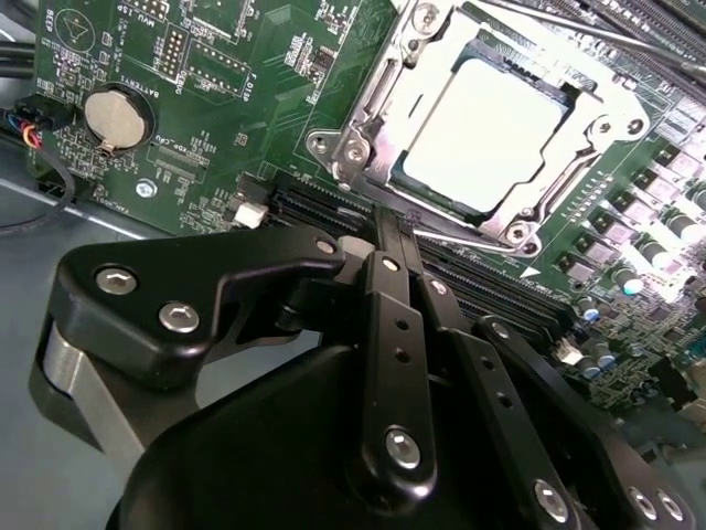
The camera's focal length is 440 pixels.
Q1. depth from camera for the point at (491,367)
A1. 3.7 in

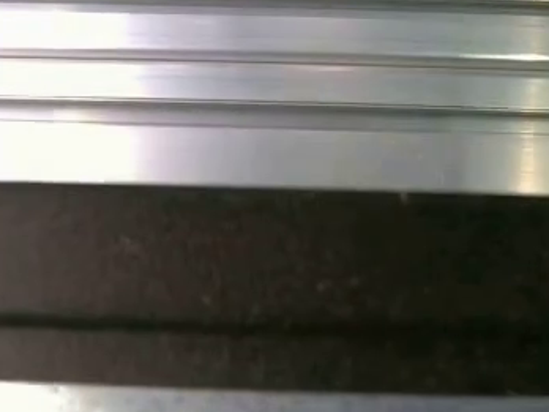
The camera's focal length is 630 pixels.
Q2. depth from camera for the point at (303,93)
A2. 8.6 in

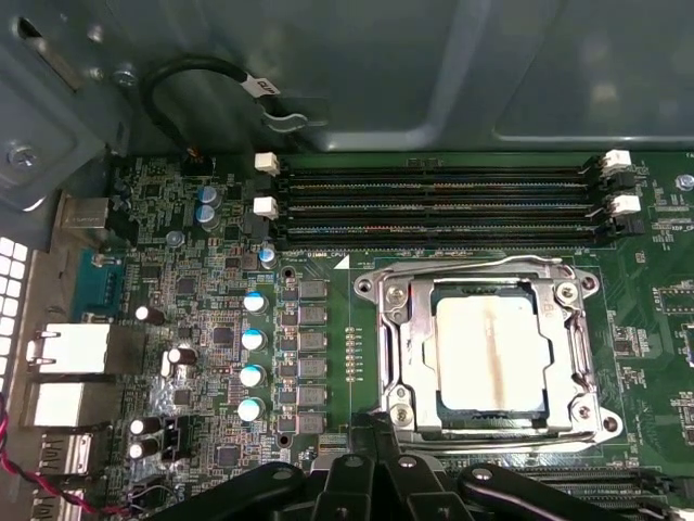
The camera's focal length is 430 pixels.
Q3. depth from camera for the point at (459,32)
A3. 5.3 in

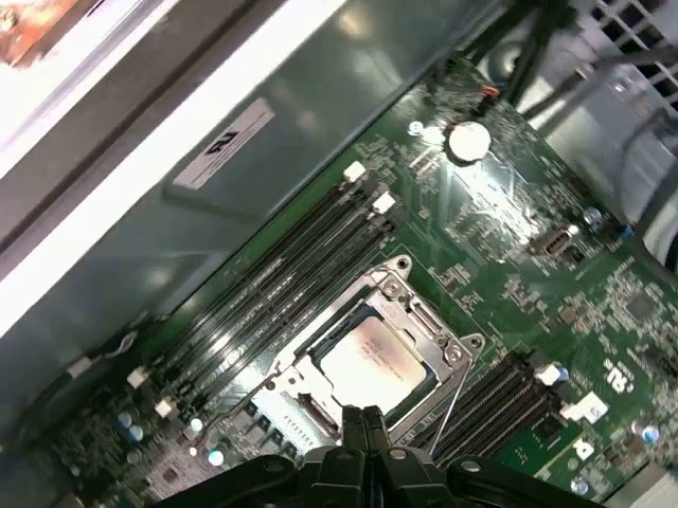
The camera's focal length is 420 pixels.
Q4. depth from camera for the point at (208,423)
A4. 8.7 in

